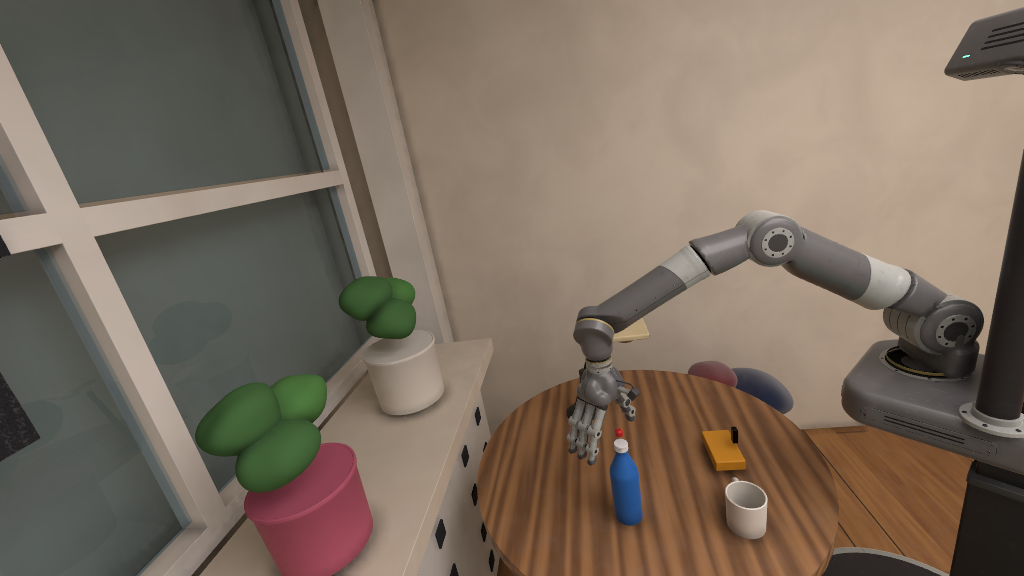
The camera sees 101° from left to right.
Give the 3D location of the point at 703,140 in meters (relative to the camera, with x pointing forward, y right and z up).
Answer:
(1.882, 0.840, 0.647)

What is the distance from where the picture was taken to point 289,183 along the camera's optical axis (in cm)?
152.1

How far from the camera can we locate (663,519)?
1048mm

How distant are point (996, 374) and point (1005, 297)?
13.4 cm

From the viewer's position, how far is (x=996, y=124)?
173.6 cm

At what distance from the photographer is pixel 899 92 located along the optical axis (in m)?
1.738

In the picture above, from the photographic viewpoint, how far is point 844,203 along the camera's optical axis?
6.228 feet

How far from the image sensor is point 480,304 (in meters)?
2.267

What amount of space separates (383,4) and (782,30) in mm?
1654

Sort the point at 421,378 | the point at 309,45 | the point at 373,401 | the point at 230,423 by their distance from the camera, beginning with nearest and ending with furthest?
1. the point at 230,423
2. the point at 421,378
3. the point at 373,401
4. the point at 309,45

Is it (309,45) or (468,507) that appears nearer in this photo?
(468,507)

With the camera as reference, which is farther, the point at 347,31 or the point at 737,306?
the point at 737,306

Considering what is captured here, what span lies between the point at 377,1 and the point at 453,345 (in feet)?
5.005

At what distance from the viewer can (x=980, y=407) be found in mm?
741

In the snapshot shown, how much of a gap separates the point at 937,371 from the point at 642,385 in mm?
838

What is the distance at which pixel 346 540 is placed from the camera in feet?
2.939

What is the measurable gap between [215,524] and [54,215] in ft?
2.574

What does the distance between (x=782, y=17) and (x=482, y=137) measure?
1.298 meters

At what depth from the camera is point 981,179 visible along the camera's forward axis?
1.806 metres

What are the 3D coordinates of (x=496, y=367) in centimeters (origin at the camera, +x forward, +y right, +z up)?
(238.1, -8.6, -44.1)

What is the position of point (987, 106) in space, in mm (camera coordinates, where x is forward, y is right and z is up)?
(1719, 1905, 727)

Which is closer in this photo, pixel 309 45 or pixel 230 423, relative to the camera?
pixel 230 423

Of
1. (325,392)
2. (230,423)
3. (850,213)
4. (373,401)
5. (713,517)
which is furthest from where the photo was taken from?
(850,213)
